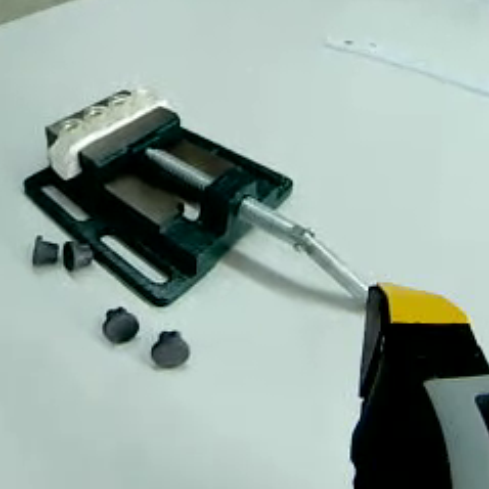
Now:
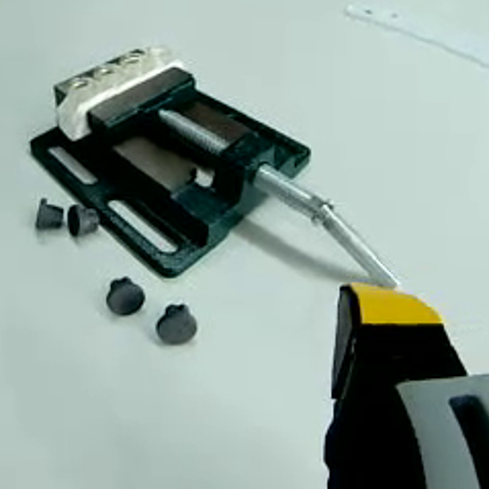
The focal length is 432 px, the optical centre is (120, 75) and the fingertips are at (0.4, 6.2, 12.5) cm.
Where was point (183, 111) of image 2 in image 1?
[169, 149]
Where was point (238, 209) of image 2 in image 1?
[224, 240]
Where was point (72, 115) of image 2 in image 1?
[64, 156]
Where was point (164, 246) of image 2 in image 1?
[155, 277]
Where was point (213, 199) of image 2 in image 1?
[200, 231]
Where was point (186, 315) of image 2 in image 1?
[178, 341]
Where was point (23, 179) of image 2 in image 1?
[18, 217]
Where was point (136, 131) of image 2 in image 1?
[125, 170]
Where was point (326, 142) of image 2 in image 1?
[311, 175]
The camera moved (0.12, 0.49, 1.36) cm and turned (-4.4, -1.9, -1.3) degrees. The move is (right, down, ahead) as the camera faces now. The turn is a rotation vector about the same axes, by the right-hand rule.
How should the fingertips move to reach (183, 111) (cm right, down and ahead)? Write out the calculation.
Same point in image 1: (169, 149)
Lens distortion: small
Without the rotation = (169, 149) rotated by (4.4, 1.9, 1.3) degrees = (182, 117)
Shift in y = 117 - 111 = 6 px, too small to triangulate
Estimated depth ≈ 28.9 cm
Right of the camera = (x - centre x) × depth / focal length = (183 - 120) × 28.9 / 432 = 4.2 cm
Down from the camera = (y - centre y) × depth / focal length = (111 - 75) × 28.9 / 432 = 2.4 cm
From the fingertips = (right, down, depth) - fingertips = (4.2, 2.4, 28.9) - (0.4, 6.2, 12.5) = (3.8, -3.8, 16.4) cm
Between the fingers? no
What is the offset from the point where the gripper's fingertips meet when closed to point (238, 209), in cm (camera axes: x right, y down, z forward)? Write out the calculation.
Same point in image 1: (224, 240)
Lens distortion: too large to triangulate
Estimated depth ≈ 22.3 cm
Right of the camera ≈ 6.5 cm
Down from the camera ≈ 7.3 cm
From the fingertips = (right, down, depth) - fingertips = (6.5, 7.3, 22.3) - (0.4, 6.2, 12.5) = (6.1, 1.1, 9.8) cm
Between the fingers? no
